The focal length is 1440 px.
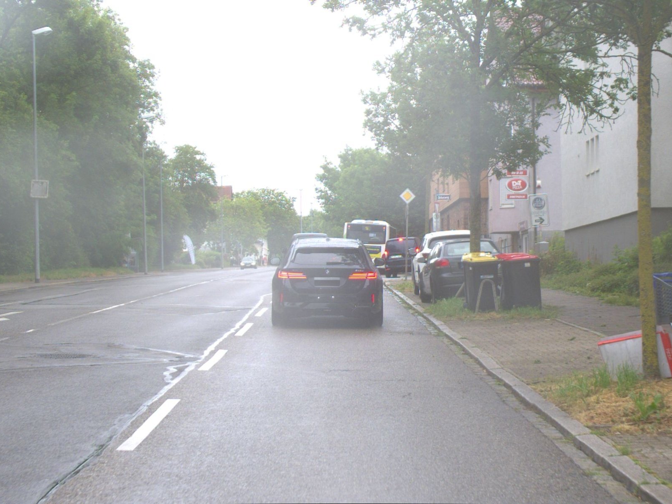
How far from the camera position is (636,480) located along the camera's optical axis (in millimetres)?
8818

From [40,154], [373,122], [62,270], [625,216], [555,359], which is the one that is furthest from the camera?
[62,270]

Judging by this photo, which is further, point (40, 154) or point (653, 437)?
point (40, 154)

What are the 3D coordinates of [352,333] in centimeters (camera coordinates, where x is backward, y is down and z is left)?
(-2333, 131, -27)

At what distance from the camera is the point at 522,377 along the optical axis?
15417 millimetres

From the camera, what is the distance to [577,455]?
10.0 m

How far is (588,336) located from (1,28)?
4242cm

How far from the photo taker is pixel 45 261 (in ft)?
223

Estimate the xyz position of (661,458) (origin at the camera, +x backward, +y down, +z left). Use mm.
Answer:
(-9830, 1406, -2226)

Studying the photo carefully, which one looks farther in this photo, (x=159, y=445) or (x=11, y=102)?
(x=11, y=102)

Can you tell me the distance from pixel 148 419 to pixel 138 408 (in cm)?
92

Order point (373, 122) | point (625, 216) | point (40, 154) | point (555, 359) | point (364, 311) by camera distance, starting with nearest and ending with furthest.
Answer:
point (555, 359)
point (364, 311)
point (625, 216)
point (373, 122)
point (40, 154)

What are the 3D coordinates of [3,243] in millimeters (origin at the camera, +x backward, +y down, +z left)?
(-63395, -360, 14601)

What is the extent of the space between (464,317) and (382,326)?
8.83ft

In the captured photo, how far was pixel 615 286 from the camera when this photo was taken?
33.0 metres

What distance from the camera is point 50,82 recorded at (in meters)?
74.1

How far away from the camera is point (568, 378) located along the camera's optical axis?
14.7 m

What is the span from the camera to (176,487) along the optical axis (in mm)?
8980

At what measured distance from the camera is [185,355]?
61.0ft

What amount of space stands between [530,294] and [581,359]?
9.16m

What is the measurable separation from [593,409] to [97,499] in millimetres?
5057

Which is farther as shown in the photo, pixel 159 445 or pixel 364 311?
pixel 364 311

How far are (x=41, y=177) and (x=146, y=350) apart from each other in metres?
42.6
